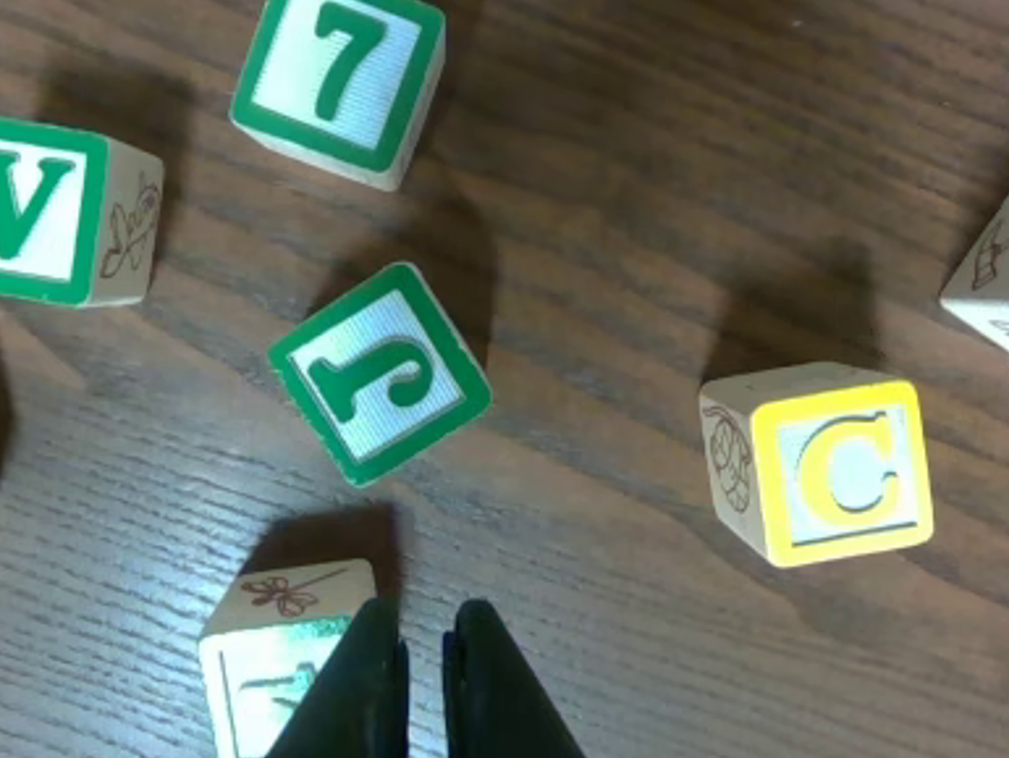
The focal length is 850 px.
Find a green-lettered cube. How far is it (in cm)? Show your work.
Location: (336, 93)
Opposite edges: (254, 42), (429, 106)
Size in the image = √((429 − 254)² + (106 − 42)²) = 186 px
Actual size ≈ 3.2 cm
Depth = focal length × actual size ÷ size in the image = 850 × 3.2 ÷ 186 = 14.6 cm
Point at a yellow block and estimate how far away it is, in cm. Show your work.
Location: (842, 439)
Opposite edges: (759, 484), (925, 462)
Size in the image = √((925 − 759)² + (484 − 462)²) = 167 px
Actual size ≈ 2.9 cm
Depth = focal length × actual size ÷ size in the image = 850 × 2.9 ÷ 167 = 14.8 cm
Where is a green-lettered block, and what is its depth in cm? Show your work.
Location: (381, 373)
Opposite edges: (333, 301), (428, 447)
Size in the image = √((428 − 333)² + (447 − 301)²) = 174 px
Actual size ≈ 3.0 cm
Depth = focal length × actual size ÷ size in the image = 850 × 3.0 ÷ 174 = 14.7 cm
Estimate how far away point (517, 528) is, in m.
0.181
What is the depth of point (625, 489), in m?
0.180
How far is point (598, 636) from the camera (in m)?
0.183
